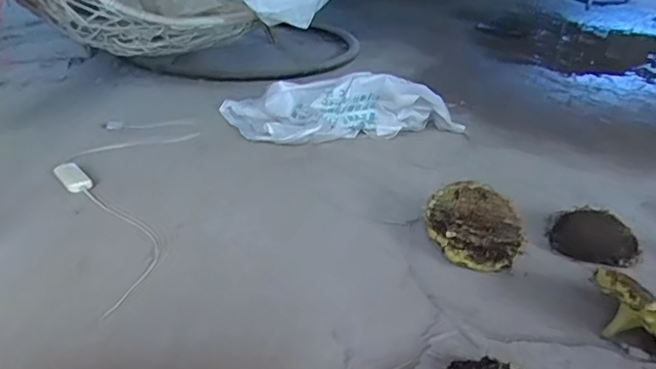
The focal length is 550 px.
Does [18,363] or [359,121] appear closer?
[18,363]

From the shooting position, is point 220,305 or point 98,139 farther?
point 98,139

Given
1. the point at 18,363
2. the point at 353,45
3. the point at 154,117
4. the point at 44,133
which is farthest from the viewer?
the point at 353,45

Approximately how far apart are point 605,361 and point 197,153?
1.039 metres

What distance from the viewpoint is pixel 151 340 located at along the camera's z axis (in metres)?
0.827

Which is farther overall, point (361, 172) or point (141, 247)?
point (361, 172)

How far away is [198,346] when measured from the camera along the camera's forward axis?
2.740 feet

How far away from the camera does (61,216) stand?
1.129 m

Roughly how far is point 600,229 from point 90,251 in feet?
3.278

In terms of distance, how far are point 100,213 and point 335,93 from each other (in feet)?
2.358

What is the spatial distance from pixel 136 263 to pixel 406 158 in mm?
768

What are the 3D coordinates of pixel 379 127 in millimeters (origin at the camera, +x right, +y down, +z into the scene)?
(148, -164, 1568)

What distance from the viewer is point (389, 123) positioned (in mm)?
1550

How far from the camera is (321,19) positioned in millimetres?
2687

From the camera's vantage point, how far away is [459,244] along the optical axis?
40.39 inches

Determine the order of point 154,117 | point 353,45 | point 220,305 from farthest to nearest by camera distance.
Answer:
point 353,45
point 154,117
point 220,305

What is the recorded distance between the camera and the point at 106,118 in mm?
1652

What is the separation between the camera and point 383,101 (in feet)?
5.114

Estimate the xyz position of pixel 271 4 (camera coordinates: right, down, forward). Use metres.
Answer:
(-0.148, -0.472, 1.428)

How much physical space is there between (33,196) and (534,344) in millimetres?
1058

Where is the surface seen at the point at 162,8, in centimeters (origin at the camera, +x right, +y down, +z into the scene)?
(-41.8, -44.3, 137.4)

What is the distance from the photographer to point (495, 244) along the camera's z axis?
41.36 inches

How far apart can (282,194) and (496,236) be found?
466 mm
